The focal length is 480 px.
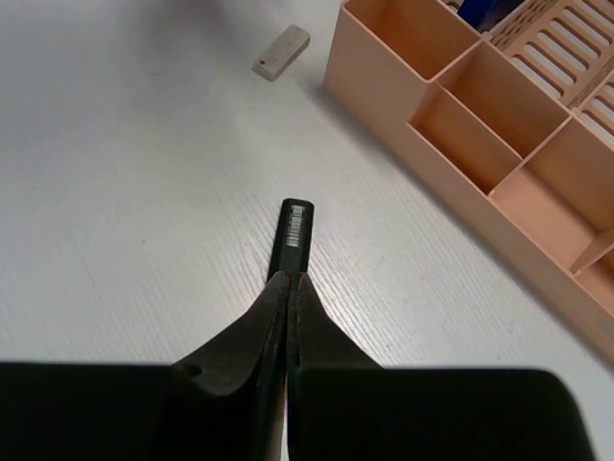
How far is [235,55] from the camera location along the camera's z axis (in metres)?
0.405

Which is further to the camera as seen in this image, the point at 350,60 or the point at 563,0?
the point at 563,0

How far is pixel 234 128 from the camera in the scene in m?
0.379

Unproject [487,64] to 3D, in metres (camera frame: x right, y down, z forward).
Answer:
(0.128, -0.118, 0.335)

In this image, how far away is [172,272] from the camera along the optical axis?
332 mm

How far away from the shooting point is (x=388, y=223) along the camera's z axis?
14.41 inches

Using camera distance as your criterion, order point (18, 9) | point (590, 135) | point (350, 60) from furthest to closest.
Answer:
point (18, 9)
point (350, 60)
point (590, 135)

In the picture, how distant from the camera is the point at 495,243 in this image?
1.190 ft

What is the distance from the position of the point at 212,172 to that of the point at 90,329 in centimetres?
13.9

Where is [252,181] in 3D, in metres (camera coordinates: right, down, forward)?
(-0.041, -0.038, 0.365)

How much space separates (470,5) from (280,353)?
33.1 cm

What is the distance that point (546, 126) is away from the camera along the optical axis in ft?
1.088

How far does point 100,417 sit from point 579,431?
0.106ft

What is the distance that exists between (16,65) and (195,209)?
0.622 feet

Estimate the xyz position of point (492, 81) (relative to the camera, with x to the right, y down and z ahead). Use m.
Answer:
(0.134, -0.108, 0.341)

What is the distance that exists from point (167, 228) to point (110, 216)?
0.041 m

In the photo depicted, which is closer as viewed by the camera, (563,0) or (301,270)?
(301,270)

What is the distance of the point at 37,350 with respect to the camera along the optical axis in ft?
0.997

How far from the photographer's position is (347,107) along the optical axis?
396 mm

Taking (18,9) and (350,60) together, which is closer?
(350,60)

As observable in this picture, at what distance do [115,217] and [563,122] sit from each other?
0.317 m

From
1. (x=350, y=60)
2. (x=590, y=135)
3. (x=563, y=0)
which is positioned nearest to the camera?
(x=590, y=135)

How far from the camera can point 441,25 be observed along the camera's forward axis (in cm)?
34.5
